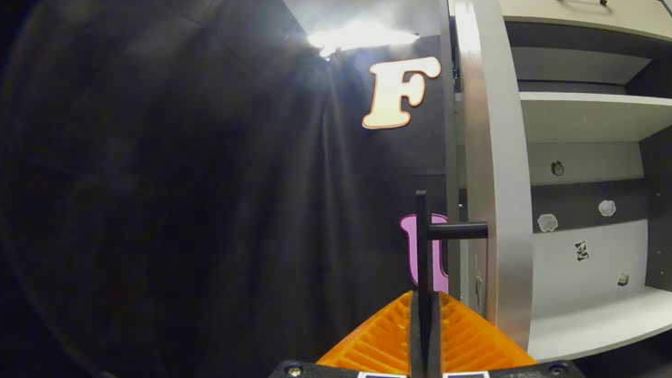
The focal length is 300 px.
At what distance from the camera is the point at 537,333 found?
0.423 metres

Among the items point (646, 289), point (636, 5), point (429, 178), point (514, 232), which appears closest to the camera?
point (514, 232)

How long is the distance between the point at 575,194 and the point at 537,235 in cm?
14.4

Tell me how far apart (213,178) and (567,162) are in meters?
0.783

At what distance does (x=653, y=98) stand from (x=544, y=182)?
1.122ft

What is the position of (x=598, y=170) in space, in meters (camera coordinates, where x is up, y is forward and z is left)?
(0.035, 0.473, -0.602)

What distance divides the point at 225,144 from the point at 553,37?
684 millimetres

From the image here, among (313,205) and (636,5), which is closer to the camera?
(636,5)

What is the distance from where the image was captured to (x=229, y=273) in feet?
1.906

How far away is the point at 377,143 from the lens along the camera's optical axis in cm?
93.0

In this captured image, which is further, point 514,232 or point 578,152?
point 578,152

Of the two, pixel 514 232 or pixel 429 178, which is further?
pixel 429 178

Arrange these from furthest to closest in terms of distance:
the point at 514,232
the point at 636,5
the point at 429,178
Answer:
the point at 429,178
the point at 636,5
the point at 514,232

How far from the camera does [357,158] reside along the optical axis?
0.950m

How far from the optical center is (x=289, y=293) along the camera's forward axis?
744mm

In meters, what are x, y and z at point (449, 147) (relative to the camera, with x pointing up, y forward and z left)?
(0.055, 0.316, -0.131)

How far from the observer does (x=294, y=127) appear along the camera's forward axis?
834 millimetres

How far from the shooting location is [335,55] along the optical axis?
104.6cm

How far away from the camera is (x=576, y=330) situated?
0.368m

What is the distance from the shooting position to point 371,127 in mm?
943

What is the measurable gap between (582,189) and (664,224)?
0.807ft

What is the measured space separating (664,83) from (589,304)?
2.048 feet

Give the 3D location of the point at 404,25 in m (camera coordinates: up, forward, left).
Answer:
(0.642, 0.841, -0.199)
